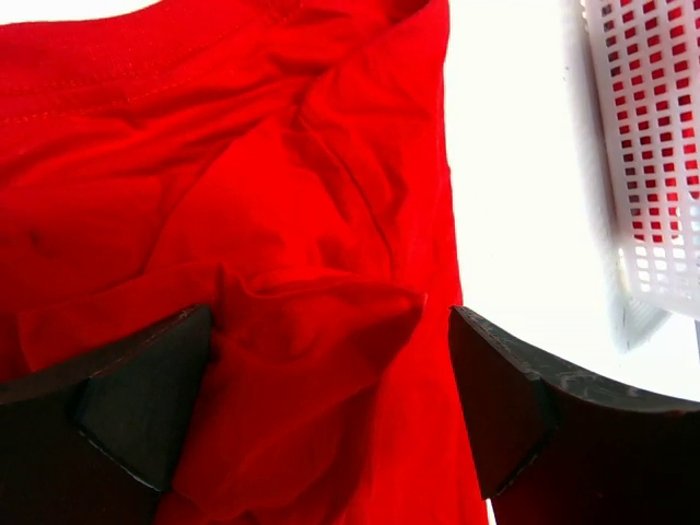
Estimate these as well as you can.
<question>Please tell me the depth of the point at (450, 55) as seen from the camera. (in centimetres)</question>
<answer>22.7</answer>
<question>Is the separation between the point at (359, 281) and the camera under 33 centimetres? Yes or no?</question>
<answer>yes</answer>
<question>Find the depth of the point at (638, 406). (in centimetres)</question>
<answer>6.2</answer>
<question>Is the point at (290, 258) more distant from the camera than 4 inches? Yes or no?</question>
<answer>yes</answer>
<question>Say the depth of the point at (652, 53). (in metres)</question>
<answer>0.285</answer>
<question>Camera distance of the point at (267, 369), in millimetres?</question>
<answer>146</answer>
